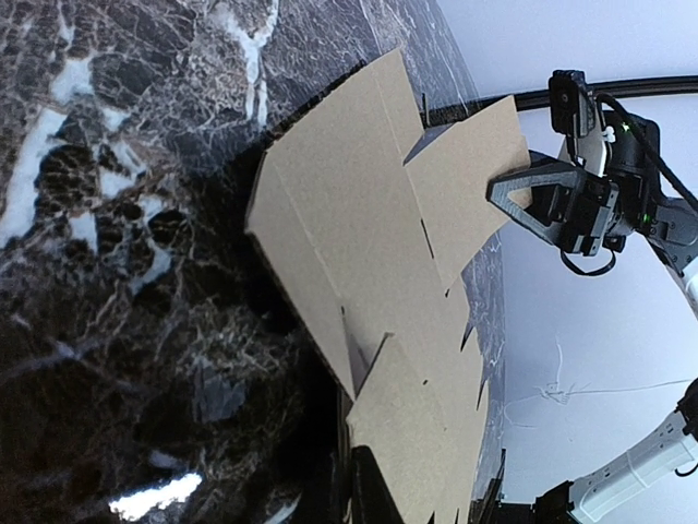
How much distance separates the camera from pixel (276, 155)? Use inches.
~4.0 in
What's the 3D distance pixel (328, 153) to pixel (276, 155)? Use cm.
~2.8 cm
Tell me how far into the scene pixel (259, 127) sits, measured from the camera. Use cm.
~10.0 cm
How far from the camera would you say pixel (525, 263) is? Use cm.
~67.3 cm
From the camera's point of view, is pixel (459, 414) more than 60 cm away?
nope
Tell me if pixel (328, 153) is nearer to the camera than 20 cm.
yep
